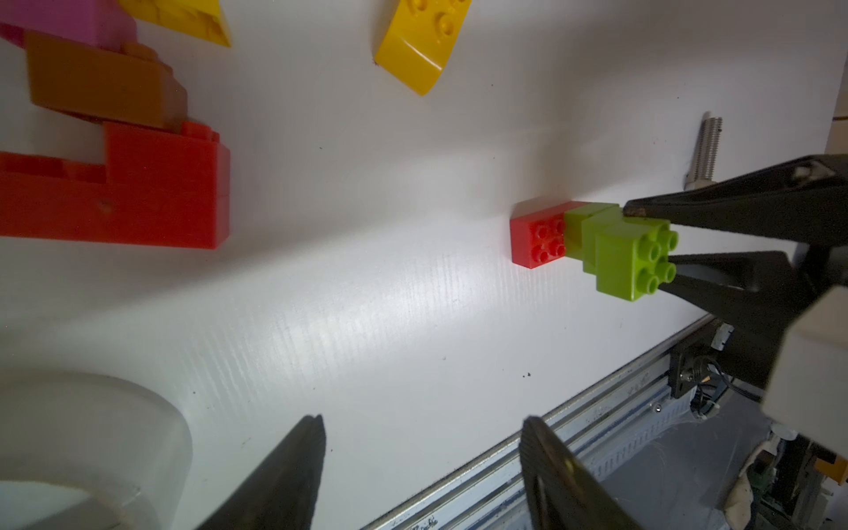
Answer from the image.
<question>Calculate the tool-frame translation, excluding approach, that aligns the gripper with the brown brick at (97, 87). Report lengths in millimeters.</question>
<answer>Left by 103 millimeters, then up by 93 millimeters</answer>
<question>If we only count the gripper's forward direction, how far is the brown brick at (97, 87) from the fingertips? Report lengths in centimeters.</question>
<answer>4.5 centimeters</answer>
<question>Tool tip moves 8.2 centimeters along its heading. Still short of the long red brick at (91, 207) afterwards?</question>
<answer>No</answer>
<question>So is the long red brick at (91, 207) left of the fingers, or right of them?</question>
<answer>Left</answer>
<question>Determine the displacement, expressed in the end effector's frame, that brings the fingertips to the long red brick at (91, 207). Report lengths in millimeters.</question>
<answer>Left by 112 millimeters, then up by 59 millimeters, then forward by 35 millimeters</answer>
